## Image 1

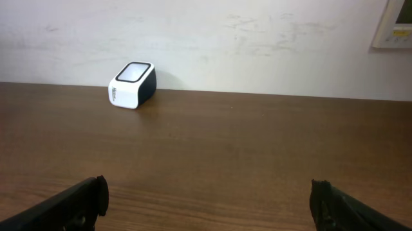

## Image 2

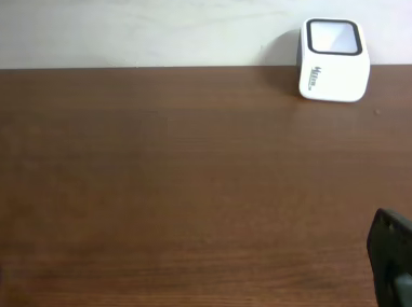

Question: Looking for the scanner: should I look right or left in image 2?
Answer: right

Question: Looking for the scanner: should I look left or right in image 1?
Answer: left

